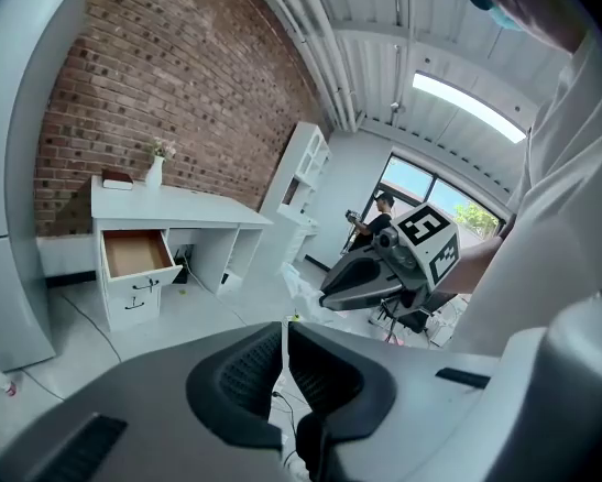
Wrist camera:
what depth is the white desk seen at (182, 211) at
Estimated at 818 mm.
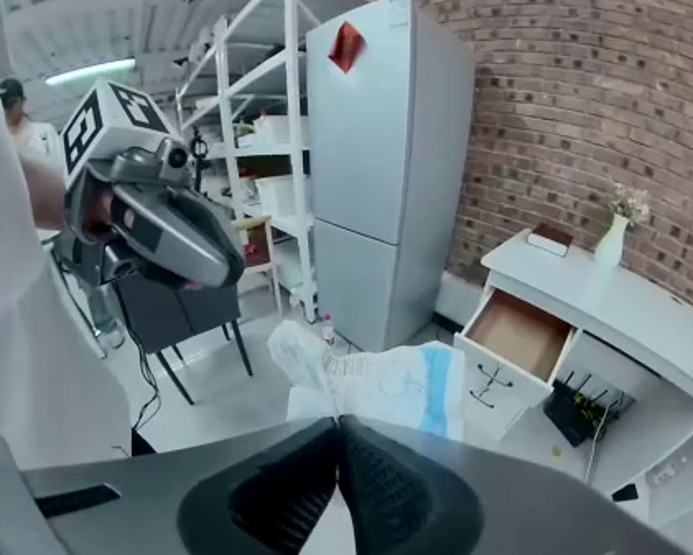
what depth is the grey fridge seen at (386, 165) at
Estimated at 916 mm.
